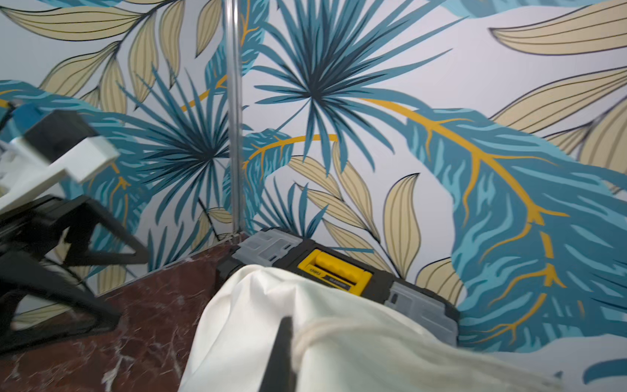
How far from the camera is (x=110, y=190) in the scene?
1.958ft

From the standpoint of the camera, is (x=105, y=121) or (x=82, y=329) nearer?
(x=82, y=329)

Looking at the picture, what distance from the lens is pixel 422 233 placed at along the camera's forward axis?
0.536m

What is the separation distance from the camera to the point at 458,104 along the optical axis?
450 millimetres

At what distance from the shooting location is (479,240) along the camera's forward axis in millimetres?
477

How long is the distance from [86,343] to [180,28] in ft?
2.324

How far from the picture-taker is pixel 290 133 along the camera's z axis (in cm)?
69.9

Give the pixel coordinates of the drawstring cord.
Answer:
(336, 331)

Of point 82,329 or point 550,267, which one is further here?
point 550,267

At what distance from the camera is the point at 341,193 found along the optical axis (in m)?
0.637

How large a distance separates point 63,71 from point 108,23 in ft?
0.452

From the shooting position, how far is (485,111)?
431 mm

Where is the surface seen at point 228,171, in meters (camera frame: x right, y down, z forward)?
(-0.300, -0.081, 0.863)

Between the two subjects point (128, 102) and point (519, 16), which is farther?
point (128, 102)

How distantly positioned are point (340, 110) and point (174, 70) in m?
0.456

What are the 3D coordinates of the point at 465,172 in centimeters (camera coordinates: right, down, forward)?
(26.9, -4.0, 46.7)

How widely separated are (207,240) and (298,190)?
0.398 m

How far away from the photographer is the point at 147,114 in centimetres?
61.6
